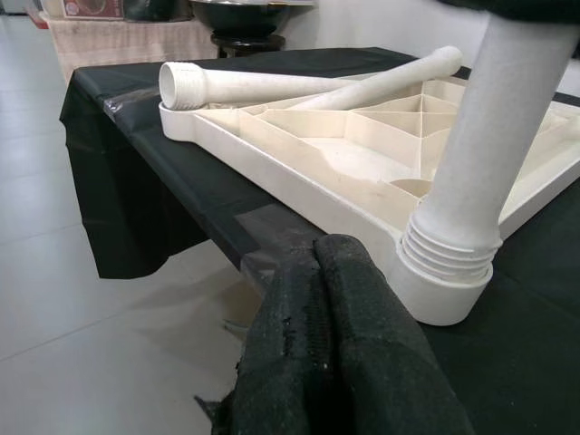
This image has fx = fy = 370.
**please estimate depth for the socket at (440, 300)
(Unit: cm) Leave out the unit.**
20.6

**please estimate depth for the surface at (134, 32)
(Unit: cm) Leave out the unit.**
110.5

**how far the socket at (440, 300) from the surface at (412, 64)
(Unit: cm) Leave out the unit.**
42.6

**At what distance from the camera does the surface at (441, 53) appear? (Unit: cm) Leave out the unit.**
56.0

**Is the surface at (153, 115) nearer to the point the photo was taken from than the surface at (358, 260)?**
No

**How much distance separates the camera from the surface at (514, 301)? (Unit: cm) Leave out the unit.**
25.3

